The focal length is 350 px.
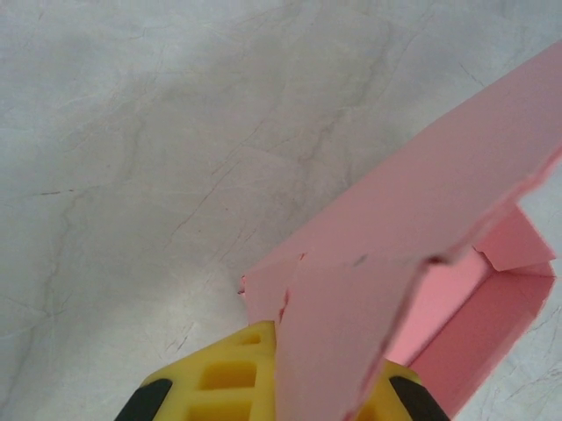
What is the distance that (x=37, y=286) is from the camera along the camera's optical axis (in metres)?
0.185

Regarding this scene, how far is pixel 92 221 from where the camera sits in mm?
199

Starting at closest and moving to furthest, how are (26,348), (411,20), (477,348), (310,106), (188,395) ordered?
(188,395), (26,348), (477,348), (310,106), (411,20)

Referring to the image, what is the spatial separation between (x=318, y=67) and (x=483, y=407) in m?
0.253

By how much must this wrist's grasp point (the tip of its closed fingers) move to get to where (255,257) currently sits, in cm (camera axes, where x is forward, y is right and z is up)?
(11.8, -1.4, 0.7)

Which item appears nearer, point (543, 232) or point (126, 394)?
point (126, 394)

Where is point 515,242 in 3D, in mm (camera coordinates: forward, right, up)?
(208, 146, -19)

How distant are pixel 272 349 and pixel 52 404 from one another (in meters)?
0.163

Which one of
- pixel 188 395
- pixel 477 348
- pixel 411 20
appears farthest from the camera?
pixel 411 20

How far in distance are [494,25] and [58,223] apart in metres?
0.382

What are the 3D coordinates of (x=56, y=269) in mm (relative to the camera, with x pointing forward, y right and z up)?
(189, -121, -32)

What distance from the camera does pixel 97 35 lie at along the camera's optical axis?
23.3 centimetres

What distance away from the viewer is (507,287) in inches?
8.41

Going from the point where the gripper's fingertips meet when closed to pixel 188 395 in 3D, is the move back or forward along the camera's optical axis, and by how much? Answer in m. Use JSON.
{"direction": "back", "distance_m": 0.035}

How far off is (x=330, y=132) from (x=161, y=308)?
160 millimetres

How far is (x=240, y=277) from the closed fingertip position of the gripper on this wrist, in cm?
11.5

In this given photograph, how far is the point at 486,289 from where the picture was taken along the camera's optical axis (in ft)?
0.714

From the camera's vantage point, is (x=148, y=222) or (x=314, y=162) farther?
(x=314, y=162)

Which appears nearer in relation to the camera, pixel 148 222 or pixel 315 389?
pixel 315 389

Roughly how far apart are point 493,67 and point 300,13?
6.73 inches

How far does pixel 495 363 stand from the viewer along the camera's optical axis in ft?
0.635

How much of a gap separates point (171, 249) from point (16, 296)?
0.083 m

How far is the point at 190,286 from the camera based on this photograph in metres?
0.199

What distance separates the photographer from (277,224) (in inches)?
8.60

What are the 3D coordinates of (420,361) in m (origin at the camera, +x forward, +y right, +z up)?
(0.205, 0.087, -0.090)

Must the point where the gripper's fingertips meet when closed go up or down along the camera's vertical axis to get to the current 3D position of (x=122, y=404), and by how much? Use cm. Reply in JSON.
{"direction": "down", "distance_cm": 6.5}

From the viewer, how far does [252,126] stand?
0.235 m
